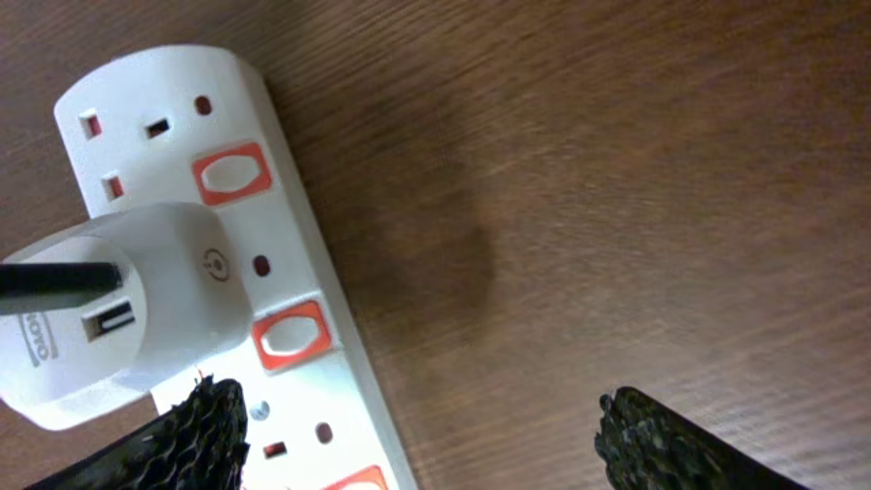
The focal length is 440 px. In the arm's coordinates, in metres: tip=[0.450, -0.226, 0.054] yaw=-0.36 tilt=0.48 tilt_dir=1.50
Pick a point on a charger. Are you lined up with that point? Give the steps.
Charger: pixel (89, 353)
Spot straight below the gripper: (456, 349)
Offset right in the image ~ -0.085 m
Offset up in the image ~ 0.008 m
Image right, in the arm's axes = (cos(yaw), sin(yaw)) = (cos(-0.36), sin(-0.36)) = (0.936, -0.352)
Image up, in the arm's axes = (-sin(yaw), cos(yaw)) = (0.352, 0.936)
Move = offset right * image right + offset up * image up = -0.085 * (0.936, -0.352) + 0.008 * (0.352, 0.936) = (-0.077, 0.037) m
Target = tip + move = (0.450, -0.226) + (-0.077, 0.037) = (0.373, -0.189) m
Distance to move = sqrt((-0.077)**2 + 0.037**2) = 0.085 m
Lined up (within 0.02 m)? 0.085 >= 0.02, so no
